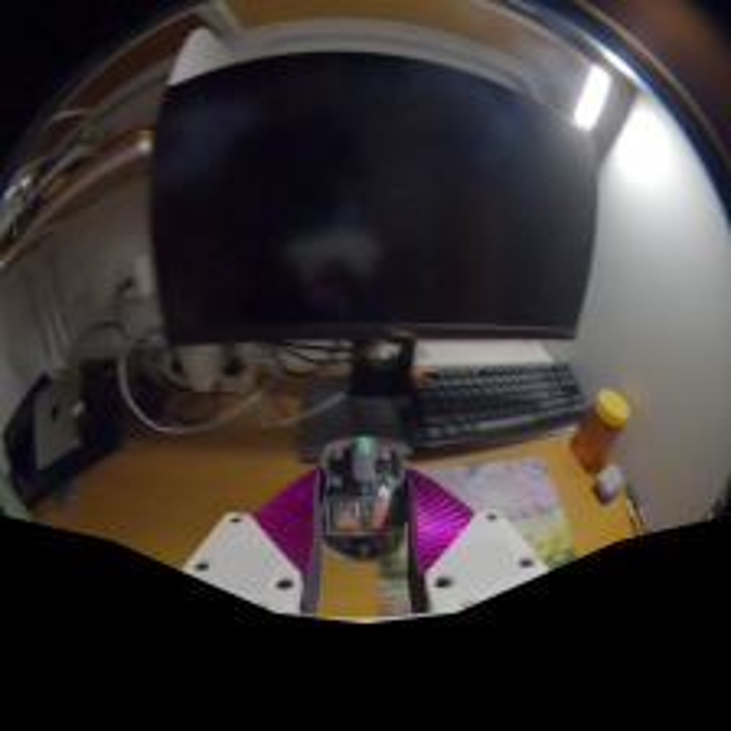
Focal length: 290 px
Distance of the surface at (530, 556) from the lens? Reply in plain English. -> The scene depth at the surface at (530, 556) is 2.5 inches.
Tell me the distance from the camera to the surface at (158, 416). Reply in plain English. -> The image puts the surface at (158, 416) at a depth of 16.1 inches.
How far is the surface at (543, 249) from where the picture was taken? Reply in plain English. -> The surface at (543, 249) appears at a camera distance of 10.8 inches.
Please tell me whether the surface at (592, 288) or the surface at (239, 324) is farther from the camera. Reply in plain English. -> Given the surface at (592, 288) and the surface at (239, 324), the farther one from the lens is the surface at (592, 288).
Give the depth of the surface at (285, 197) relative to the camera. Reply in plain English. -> The surface at (285, 197) lies at roughly 8.7 inches from the camera.
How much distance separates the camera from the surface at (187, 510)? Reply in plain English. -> The range from the camera to the surface at (187, 510) is 11.1 inches.
